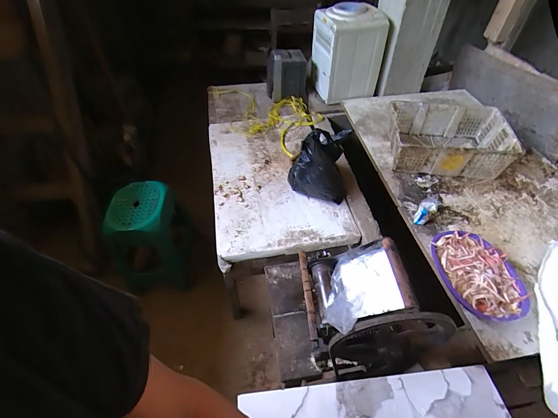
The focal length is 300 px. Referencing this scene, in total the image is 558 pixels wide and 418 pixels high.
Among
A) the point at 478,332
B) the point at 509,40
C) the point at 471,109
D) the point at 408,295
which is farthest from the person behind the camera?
the point at 509,40

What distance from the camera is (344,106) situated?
1.655 metres

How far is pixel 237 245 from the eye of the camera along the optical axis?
3.530ft

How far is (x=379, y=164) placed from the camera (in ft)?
4.380

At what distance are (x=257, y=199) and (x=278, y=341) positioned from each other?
57.8 cm

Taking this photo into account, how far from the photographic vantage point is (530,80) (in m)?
1.373

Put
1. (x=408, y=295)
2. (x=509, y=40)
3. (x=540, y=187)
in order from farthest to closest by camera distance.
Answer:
(x=509, y=40) > (x=540, y=187) > (x=408, y=295)

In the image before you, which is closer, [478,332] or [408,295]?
[408,295]

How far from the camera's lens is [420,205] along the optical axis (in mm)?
1115

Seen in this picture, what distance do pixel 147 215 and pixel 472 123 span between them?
1.564 m

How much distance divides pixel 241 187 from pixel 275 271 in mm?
444

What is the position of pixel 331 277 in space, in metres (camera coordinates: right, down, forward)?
(0.122, 0.160, 0.686)

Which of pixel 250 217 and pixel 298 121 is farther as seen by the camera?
pixel 298 121

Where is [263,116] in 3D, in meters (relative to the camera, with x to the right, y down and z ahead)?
(-0.099, -0.576, 1.828)

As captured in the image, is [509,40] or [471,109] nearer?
[471,109]

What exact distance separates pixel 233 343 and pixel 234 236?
24.47 inches

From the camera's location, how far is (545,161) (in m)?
1.340

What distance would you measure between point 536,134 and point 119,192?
1.961m

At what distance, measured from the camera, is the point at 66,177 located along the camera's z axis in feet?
4.819

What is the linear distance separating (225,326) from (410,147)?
117.4cm

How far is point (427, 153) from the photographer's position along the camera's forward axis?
119.7 cm

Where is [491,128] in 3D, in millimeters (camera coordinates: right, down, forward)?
(978, -373, 1362)

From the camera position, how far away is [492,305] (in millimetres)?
827
